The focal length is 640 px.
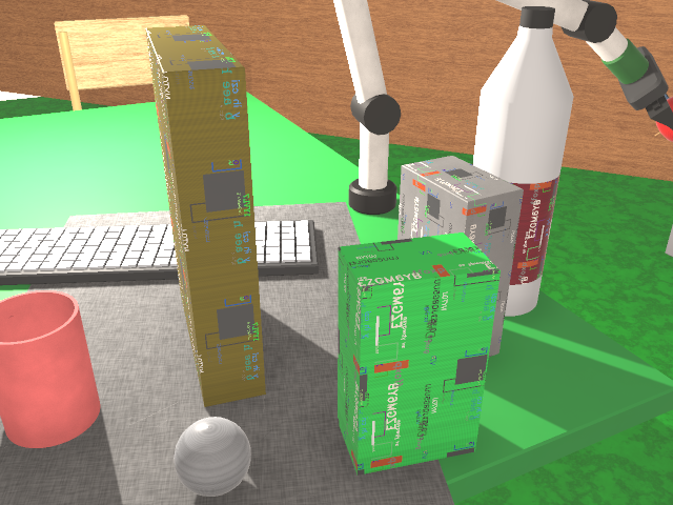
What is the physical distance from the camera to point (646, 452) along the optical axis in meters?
1.542

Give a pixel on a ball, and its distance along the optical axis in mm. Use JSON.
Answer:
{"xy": [212, 457], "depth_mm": 450}

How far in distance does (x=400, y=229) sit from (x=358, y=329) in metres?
0.214

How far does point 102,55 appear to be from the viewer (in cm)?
209.2

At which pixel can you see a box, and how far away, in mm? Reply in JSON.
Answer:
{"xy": [210, 205], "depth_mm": 481}

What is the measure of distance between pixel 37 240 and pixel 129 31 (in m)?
1.488

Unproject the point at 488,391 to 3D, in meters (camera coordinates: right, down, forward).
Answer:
(0.140, 0.128, 0.585)

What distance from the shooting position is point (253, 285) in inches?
20.65

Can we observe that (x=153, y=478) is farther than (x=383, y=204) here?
No

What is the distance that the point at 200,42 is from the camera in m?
0.526

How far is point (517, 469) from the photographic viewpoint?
528 mm

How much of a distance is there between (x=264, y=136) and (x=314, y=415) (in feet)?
2.633

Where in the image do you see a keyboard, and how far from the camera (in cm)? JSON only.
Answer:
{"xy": [137, 253], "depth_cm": 78.7}

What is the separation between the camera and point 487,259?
452 mm

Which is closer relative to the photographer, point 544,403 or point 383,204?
point 544,403

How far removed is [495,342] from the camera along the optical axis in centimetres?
62.5

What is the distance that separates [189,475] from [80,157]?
2.782 ft

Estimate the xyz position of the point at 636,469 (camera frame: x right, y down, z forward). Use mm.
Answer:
(705, 510, 1495)

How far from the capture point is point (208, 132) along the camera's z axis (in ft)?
1.494

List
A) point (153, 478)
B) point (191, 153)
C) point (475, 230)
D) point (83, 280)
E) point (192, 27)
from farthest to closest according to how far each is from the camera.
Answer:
point (83, 280), point (192, 27), point (475, 230), point (153, 478), point (191, 153)
